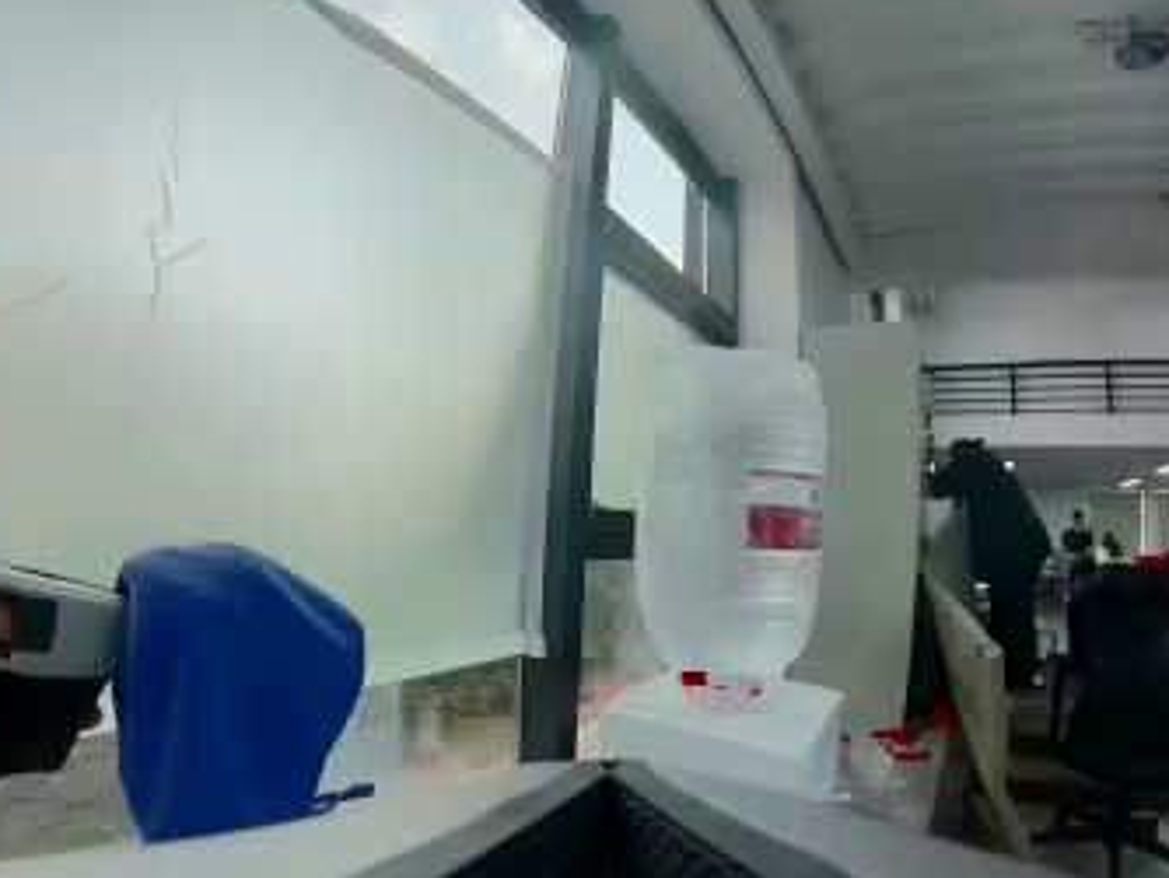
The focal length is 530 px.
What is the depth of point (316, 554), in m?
0.819
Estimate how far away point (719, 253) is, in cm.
201.7
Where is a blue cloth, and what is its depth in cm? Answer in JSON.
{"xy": [243, 662], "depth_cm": 17.1}
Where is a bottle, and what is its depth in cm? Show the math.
Position in the image: (740, 421)
Edges: (723, 694), (737, 351)
Size in pixels = √((737 - 723)² + (694 - 351)²) = 343 px
Actual size ≈ 42.4 cm
Distance from the camera = focal length × actual size / size in pixels = 530 × 42.4 / 343 = 65.5 cm
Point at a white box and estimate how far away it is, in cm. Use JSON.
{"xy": [778, 743], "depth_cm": 58.2}
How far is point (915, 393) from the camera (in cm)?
161.8
